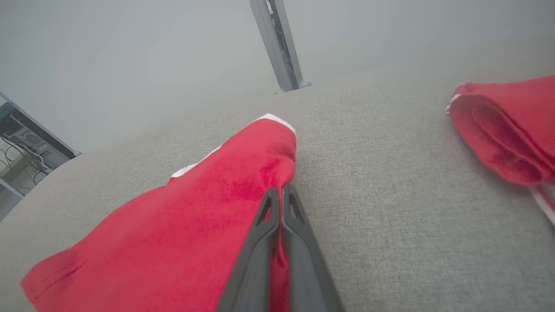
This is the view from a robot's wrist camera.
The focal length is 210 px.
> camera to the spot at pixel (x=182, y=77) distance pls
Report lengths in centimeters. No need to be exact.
It's about 64 cm away.
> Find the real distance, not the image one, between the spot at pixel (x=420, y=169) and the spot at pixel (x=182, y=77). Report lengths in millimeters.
Approximately 686 mm.
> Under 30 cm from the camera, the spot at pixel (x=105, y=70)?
no
